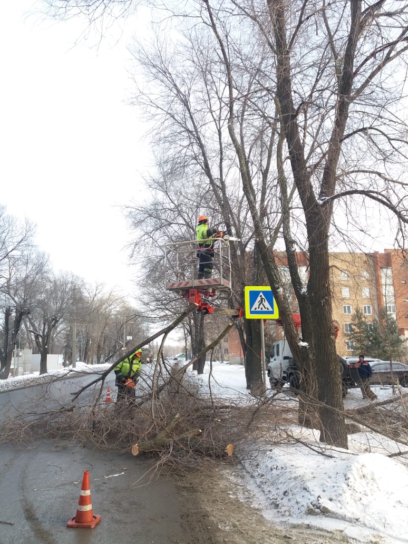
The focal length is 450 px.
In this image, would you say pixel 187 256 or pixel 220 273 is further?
pixel 187 256

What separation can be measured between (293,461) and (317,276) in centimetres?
324

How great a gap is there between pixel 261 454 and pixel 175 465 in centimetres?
140

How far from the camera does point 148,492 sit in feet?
19.6

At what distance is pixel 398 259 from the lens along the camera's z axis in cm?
852

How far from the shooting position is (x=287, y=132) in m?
8.41

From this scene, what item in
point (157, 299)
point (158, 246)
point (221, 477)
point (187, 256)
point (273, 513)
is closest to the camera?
point (273, 513)

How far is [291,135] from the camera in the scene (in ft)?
27.7

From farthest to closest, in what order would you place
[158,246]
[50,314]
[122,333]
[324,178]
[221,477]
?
[122,333], [50,314], [158,246], [324,178], [221,477]

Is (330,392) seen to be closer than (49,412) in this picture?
Yes

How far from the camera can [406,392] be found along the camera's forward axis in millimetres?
8328

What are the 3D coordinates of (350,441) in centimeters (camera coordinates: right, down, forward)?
(260, 301, 793)

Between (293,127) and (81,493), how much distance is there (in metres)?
6.89

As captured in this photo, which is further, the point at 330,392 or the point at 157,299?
the point at 157,299

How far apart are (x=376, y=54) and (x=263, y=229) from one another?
14.1ft

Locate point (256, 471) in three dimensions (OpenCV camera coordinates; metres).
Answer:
(0.79, 3.02, 6.75)

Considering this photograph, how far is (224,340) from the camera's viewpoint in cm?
4778

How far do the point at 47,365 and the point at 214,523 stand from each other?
48956 mm

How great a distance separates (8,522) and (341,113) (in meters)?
7.70

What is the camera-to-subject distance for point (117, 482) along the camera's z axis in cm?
643

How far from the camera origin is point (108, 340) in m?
79.4

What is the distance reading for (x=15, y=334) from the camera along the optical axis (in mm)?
34281

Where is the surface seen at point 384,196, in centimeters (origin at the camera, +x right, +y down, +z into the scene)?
(303, -126, 750)
